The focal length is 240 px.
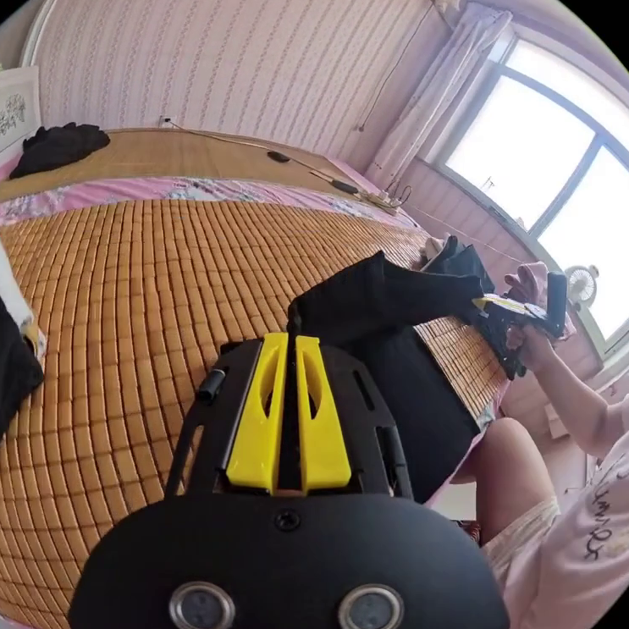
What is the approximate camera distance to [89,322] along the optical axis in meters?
0.278

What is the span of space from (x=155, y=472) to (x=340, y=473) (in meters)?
0.288

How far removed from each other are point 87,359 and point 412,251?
1246 mm

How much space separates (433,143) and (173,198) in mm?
2359

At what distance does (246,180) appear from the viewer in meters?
0.878

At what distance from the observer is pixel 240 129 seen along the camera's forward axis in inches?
57.28

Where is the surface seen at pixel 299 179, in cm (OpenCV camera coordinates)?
(-7.0, -69.3, 112.1)

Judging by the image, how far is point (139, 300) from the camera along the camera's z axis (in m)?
0.345

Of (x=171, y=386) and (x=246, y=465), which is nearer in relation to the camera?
(x=246, y=465)

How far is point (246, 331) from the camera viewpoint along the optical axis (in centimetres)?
40.6

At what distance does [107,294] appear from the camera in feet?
1.061

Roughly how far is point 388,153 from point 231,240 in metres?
2.148

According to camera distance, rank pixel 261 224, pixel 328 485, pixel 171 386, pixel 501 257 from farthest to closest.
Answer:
pixel 501 257, pixel 261 224, pixel 171 386, pixel 328 485

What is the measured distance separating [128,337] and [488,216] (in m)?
2.346

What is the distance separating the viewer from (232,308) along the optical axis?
1.403 ft

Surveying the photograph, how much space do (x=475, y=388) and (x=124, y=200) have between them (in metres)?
1.182

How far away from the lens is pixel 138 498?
0.580 feet

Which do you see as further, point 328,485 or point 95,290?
point 95,290

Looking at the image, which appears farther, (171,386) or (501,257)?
(501,257)

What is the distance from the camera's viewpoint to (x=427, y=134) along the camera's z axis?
174.3 centimetres

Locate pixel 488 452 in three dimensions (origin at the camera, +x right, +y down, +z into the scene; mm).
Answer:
(485, 363, 484)

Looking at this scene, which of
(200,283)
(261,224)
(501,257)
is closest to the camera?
(200,283)

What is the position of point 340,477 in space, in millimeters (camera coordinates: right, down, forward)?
(8, 46, 58)
